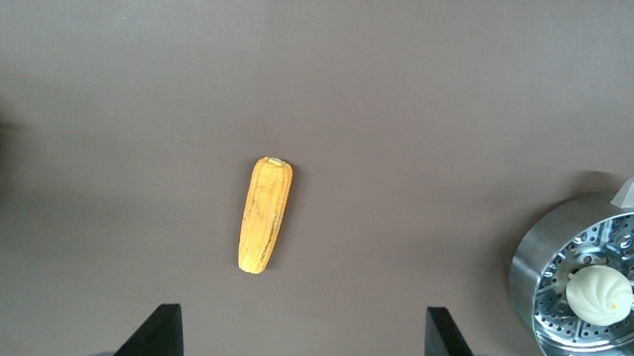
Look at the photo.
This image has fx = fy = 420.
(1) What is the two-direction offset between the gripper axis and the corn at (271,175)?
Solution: Left 63 millimetres and up 8 millimetres.
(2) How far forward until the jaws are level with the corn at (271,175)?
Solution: 347 millimetres.
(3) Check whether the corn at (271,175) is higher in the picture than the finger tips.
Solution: Yes.
